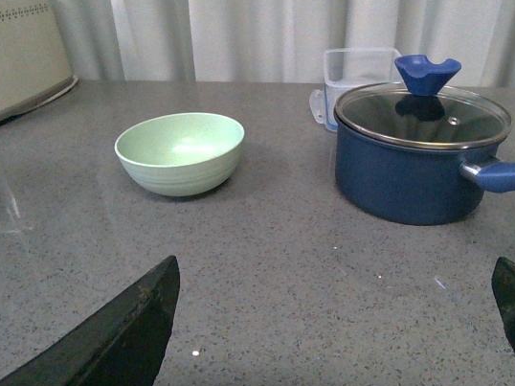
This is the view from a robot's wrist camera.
To shove the green bowl located at (176, 154) toward the middle of the image, which side of it do you press on, right or left? Answer: Left
Would a small move of the gripper to the camera's left take it farther from the long handle located at (495, 175)? Answer: Yes
